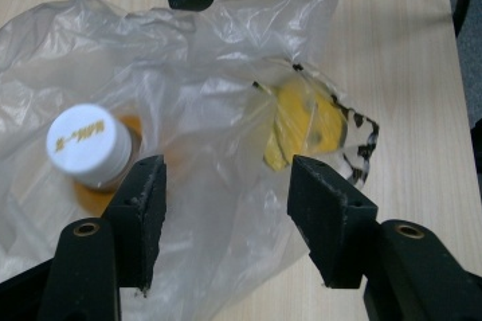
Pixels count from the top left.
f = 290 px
Tell me if the white cap would slide into a 0.6in opening without touching the sides. (yes/no)
No.
In this picture, how far from the camera is the white cap? A rough figure will do.
4in.
